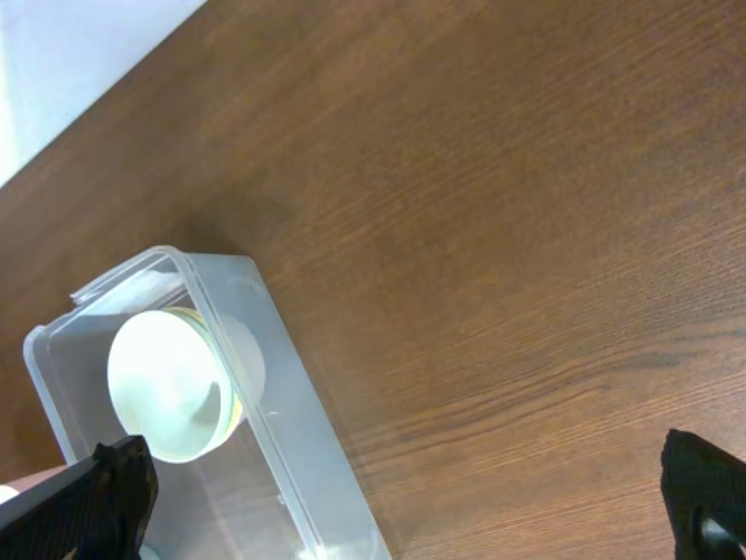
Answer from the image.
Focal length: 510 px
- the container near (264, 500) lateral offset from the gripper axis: left: 12.1 cm
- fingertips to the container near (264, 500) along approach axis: 25.9 cm
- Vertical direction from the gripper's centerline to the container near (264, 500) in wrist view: down
